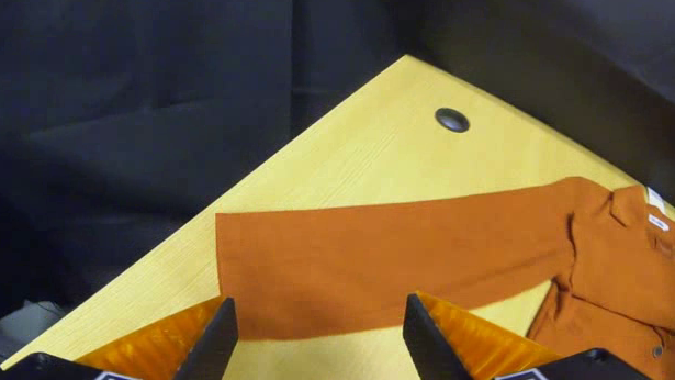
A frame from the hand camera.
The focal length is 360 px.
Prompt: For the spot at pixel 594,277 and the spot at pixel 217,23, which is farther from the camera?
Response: The spot at pixel 217,23 is farther.

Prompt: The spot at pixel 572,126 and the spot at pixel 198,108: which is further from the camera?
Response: The spot at pixel 198,108 is the farther one.

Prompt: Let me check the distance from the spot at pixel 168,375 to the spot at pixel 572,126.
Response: About 599 millimetres apart.

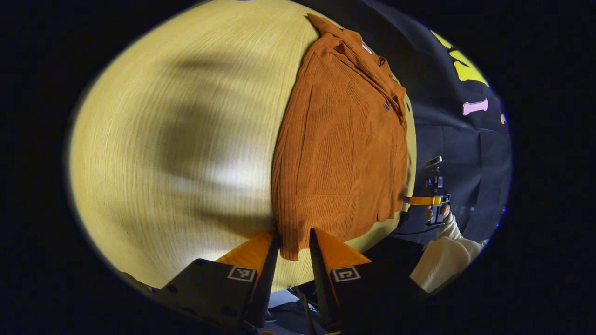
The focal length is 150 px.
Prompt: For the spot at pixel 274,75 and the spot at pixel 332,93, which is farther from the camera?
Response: The spot at pixel 332,93 is farther.

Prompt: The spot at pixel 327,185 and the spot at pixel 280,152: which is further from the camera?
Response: The spot at pixel 327,185 is the farther one.

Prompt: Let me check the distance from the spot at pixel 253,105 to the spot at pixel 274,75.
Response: About 46 millimetres apart.

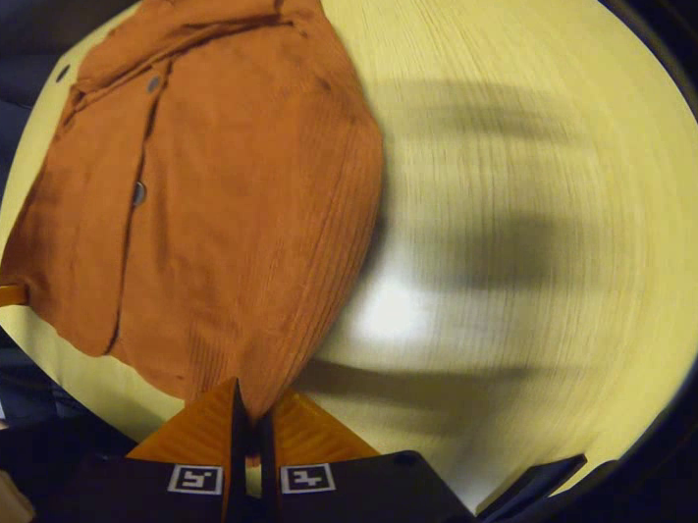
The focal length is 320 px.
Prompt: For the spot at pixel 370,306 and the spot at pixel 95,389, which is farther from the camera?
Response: The spot at pixel 95,389 is farther.

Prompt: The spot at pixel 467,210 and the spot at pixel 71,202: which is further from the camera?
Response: The spot at pixel 71,202 is the farther one.

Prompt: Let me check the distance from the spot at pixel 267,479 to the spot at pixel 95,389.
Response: About 259 millimetres apart.

